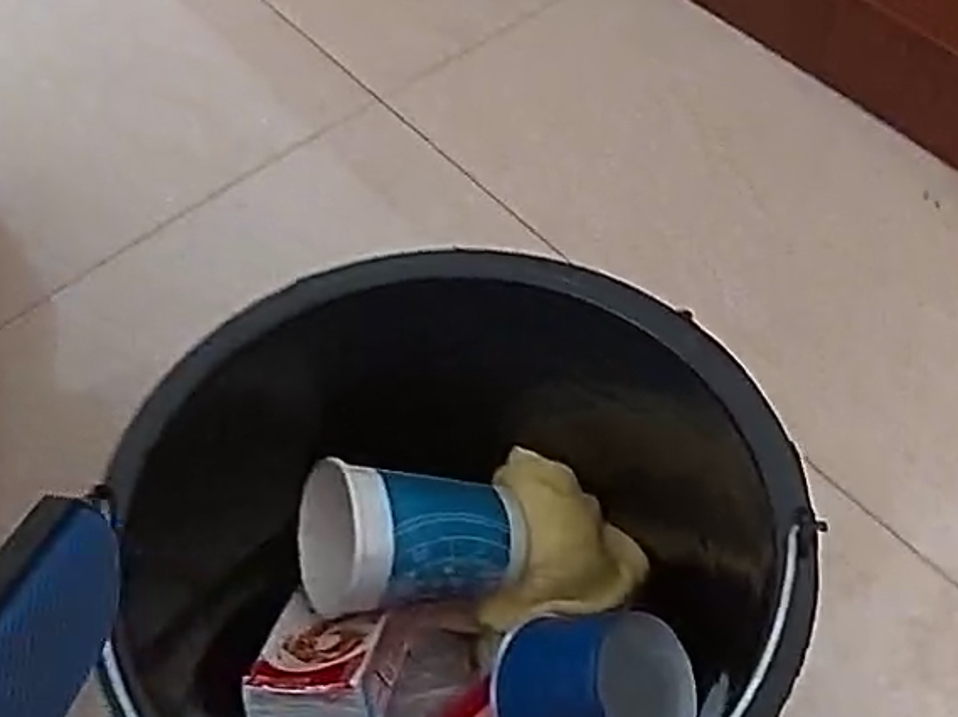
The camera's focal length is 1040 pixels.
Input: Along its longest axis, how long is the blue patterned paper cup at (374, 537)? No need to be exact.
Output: 10 cm
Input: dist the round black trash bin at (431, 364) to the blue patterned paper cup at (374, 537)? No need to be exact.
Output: 8 cm
